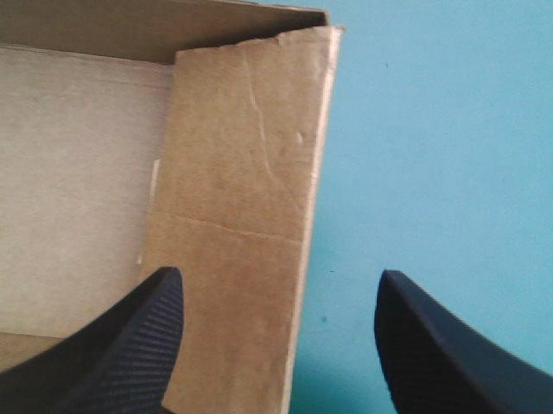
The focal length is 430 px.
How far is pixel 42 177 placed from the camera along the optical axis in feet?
0.876

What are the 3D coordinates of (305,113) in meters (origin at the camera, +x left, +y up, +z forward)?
(-0.012, 0.031, 0.178)

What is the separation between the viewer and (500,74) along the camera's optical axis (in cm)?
29.1

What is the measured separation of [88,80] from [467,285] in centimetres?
27.7

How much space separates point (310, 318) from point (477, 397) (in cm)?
21.7

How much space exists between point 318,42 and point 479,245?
186mm

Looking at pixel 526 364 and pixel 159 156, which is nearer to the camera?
pixel 526 364

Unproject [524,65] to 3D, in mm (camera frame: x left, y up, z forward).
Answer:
(-169, 82, 292)

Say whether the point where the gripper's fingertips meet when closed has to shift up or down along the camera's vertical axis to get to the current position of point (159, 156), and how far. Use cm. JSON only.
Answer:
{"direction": "up", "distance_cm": 5.2}

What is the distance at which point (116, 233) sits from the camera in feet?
0.876

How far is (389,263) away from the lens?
280 mm

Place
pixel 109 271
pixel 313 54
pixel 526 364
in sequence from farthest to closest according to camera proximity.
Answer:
pixel 109 271 > pixel 313 54 > pixel 526 364

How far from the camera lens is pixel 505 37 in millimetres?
293

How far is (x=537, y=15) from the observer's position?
295 mm

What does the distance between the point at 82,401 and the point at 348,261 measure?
9.08 inches

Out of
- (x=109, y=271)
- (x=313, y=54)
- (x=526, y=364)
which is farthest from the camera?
(x=109, y=271)

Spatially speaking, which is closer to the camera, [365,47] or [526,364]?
[526,364]

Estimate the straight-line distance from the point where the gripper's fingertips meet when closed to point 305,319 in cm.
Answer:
16.4

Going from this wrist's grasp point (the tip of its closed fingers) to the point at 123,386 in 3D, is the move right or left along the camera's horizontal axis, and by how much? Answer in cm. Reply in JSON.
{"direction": "left", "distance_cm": 2.9}

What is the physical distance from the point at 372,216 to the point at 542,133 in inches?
5.06

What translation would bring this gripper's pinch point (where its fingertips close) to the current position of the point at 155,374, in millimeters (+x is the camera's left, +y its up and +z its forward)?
(29, -11, -23)

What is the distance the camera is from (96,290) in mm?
264

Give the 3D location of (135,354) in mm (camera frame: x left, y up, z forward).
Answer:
(28, -33, 85)

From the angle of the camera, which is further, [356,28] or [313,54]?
[356,28]

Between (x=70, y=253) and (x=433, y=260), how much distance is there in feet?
0.756

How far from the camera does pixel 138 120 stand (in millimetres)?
272

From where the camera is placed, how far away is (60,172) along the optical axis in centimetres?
26.8
